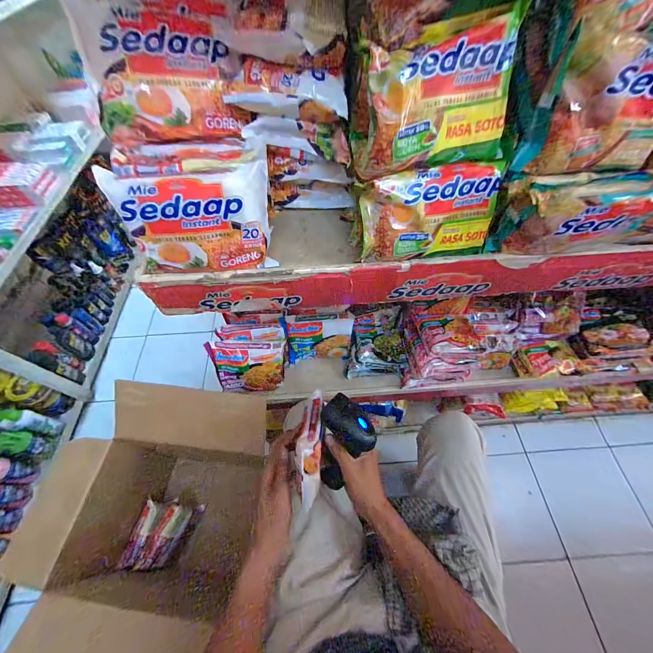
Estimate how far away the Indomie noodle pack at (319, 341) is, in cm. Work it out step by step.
Edges: (286, 337), (351, 337)
Real size ≈ 14.9 cm
Apparent size = 351 - 286 = 65 px
Focal length ≈ 290 px
Distance = focal length · real size / apparent size = 290 · 14.9 / 65 = 66.5 cm
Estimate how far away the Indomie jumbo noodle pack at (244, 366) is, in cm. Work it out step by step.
Edges: (205, 348), (285, 350)
Real size ≈ 17.0 cm
Apparent size = √((285 - 205)² + (350 - 348)²) = 80 px
Distance = focal length · real size / apparent size = 290 · 17.0 / 80 = 61.6 cm
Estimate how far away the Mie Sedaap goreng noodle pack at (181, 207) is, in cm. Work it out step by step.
Edges: (96, 183), (267, 175)
Real size ≈ 17.2 cm
Apparent size = √((267 - 96)² + (183 - 175)²) = 171 px
Distance = focal length · real size / apparent size = 290 · 17.2 / 171 = 29.2 cm
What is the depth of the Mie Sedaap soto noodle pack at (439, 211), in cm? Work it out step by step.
Edges: (358, 203), (500, 186)
Real size ≈ 15.0 cm
Apparent size = √((500 - 358)² + (203 - 186)²) = 143 px
Distance = focal length · real size / apparent size = 290 · 15.0 / 143 = 30.4 cm
